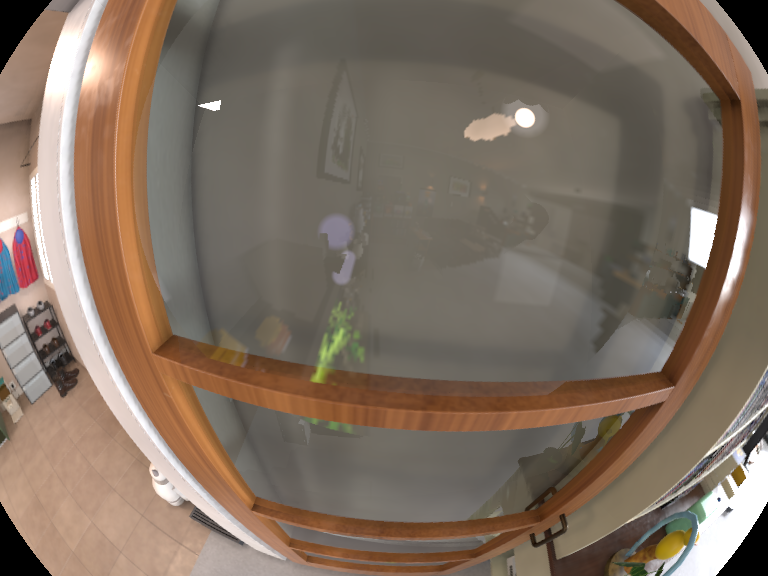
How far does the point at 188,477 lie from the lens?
337 millimetres

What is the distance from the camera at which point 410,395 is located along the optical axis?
0.191m

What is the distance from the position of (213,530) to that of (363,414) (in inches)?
63.00

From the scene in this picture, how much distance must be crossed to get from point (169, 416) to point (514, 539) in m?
0.786

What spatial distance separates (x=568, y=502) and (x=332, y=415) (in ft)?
1.657

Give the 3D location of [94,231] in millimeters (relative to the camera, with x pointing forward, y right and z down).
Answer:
(132, -263, -51)

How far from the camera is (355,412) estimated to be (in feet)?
0.589

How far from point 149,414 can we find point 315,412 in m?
0.286

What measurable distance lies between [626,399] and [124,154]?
1.671 feet

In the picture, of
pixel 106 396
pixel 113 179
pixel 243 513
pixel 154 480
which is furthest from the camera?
pixel 154 480

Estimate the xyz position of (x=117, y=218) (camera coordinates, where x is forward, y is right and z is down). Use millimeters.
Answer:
(128, -211, -55)

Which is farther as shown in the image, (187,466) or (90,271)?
(187,466)

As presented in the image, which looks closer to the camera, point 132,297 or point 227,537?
point 132,297

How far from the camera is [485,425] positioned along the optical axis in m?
0.181

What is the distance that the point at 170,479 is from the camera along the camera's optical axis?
388 mm

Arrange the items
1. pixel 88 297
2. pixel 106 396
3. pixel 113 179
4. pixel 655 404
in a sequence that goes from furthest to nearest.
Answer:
1. pixel 106 396
2. pixel 655 404
3. pixel 88 297
4. pixel 113 179

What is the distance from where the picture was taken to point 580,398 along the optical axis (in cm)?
18.3

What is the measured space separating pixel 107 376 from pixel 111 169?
31.1 cm

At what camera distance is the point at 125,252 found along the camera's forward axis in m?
0.143

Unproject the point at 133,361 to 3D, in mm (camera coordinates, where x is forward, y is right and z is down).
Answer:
(189, -274, 80)

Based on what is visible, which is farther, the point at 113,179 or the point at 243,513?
the point at 243,513

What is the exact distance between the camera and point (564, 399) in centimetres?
18.4

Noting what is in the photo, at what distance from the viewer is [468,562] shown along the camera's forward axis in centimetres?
54.6
